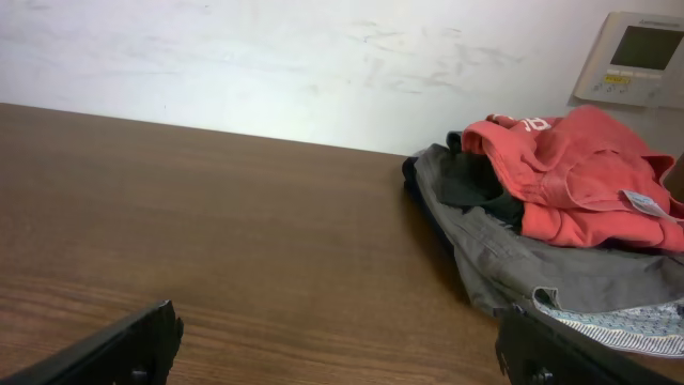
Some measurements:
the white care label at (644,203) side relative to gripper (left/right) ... right
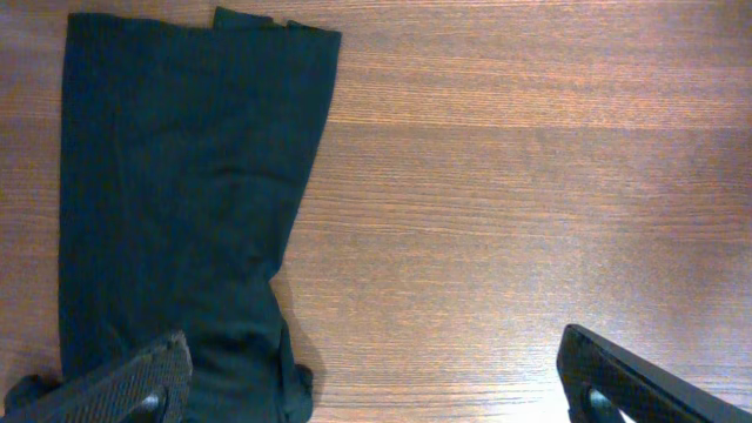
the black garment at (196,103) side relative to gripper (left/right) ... left
